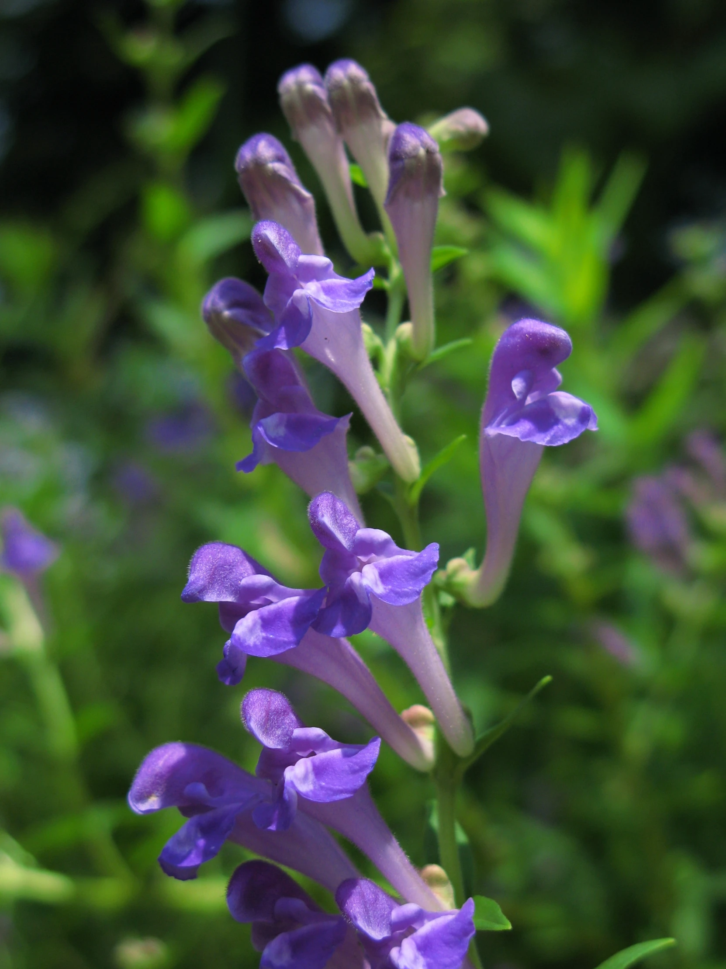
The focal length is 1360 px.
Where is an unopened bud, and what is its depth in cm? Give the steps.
Position in the image: (416, 223)
Edges: (409, 122), (422, 359)
Size in pixels = √((422 - 409)² + (359 - 122)²) = 237 px
Physical size ≈ 2.0 cm
Distance = focal length × physical size / size in pixels = 1360 × 2.0 / 237 = 11.5 cm
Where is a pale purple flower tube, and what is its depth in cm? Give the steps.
Position in the image: (518, 442)
Edges: (477, 605), (547, 324)
Size in pixels = √((547 - 477)² + (605 - 324)²) = 290 px
Physical size ≈ 2.4 cm
Distance = focal length × physical size / size in pixels = 1360 × 2.4 / 290 = 11.3 cm
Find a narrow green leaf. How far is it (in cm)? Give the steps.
Position in the image: (503, 725)
Edges: (460, 769), (550, 676)
Size in pixels = √((550 - 460)² + (769 - 676)²) = 129 px
Physical size ≈ 1.0 cm
Distance = focal length × physical size / size in pixels = 1360 × 1.0 / 129 = 10.5 cm
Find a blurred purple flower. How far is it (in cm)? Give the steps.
Position in the image: (295, 429)
Edges: (251, 354), (359, 520)
Size in pixels = √((359 - 251)² + (520 - 354)²) = 198 px
Physical size ≈ 1.6 cm
Distance = focal length × physical size / size in pixels = 1360 × 1.6 / 198 = 11.0 cm
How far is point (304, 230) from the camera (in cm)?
11.9
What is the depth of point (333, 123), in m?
0.124
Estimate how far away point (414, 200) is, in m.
0.113
